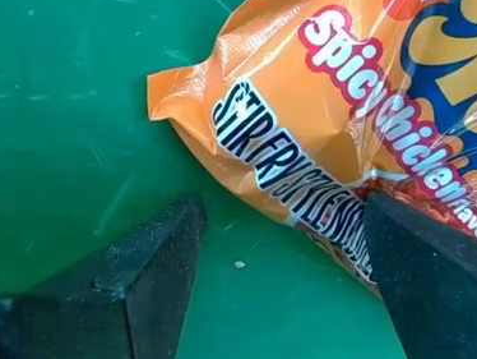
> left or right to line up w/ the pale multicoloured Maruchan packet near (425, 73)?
Right
